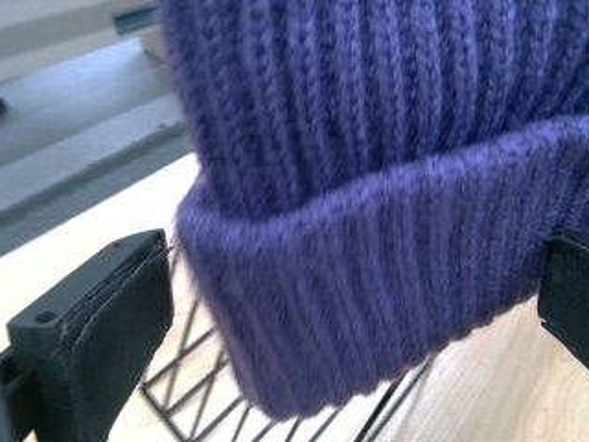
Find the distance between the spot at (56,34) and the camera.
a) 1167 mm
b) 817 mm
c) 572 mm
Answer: a) 1167 mm
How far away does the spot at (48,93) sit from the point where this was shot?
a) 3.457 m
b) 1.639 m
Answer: b) 1.639 m
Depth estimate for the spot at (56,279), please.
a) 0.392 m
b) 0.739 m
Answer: a) 0.392 m
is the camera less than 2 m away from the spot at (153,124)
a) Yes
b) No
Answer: a) Yes
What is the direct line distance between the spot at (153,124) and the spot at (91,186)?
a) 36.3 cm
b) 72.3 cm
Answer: a) 36.3 cm
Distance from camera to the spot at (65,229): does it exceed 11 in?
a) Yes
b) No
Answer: a) Yes
